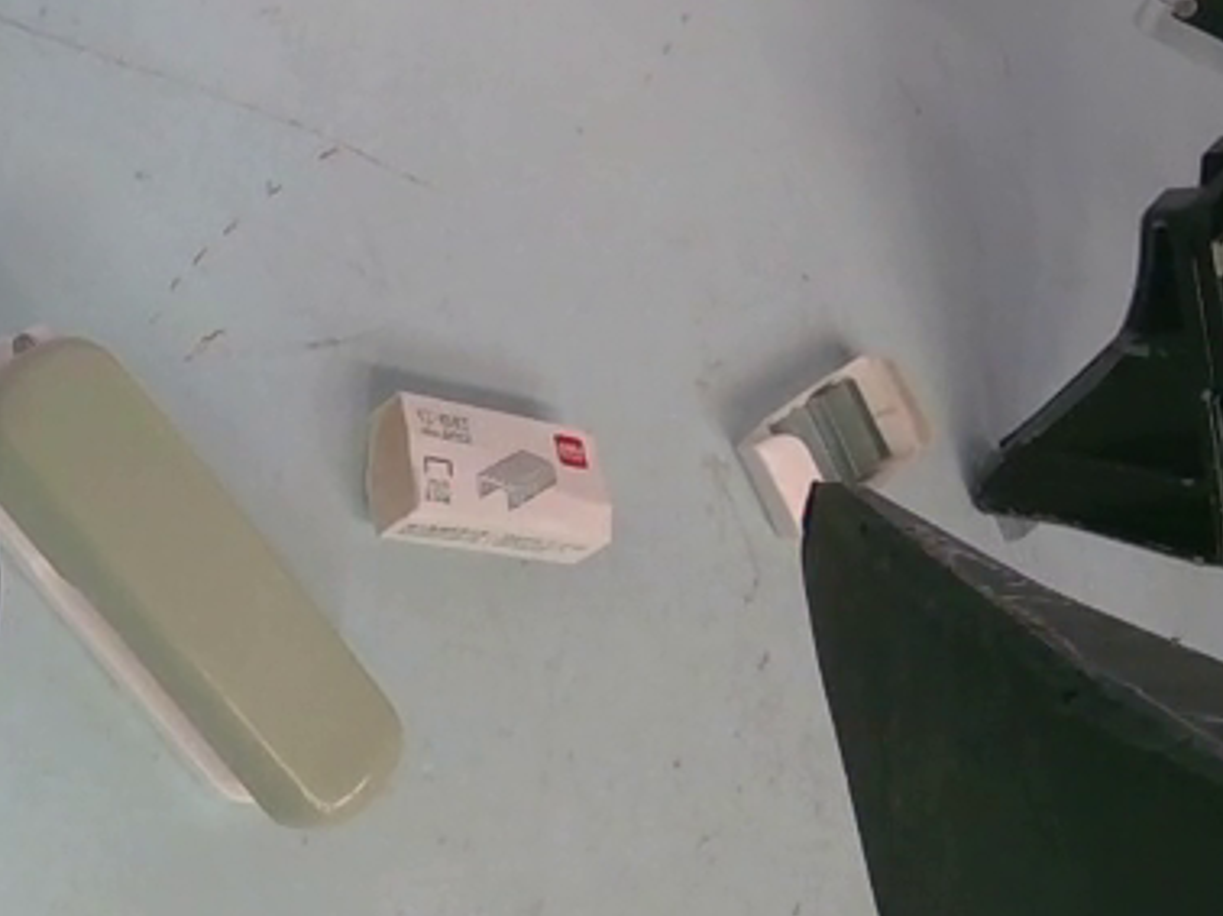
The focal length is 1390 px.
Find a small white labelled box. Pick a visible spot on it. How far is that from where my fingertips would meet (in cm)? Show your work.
Where the fingertips would meet: pixel (397, 523), depth ≈ 14.9 cm
Small white labelled box: pixel (486, 480), depth ≈ 30.9 cm
Ahead = object depth - fingertip depth = 30.9 - 14.9 = 16.0 cm
Right of the fingertips ≈ 1.8 cm
Down from the fingertips ≈ 1.0 cm
Total distance = √(ahead² + right² + down²) = √(16.0² + 1.8² + 1.0²) = 16.1 cm
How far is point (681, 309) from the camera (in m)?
0.388
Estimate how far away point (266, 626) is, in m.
0.254
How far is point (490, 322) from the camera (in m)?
0.349
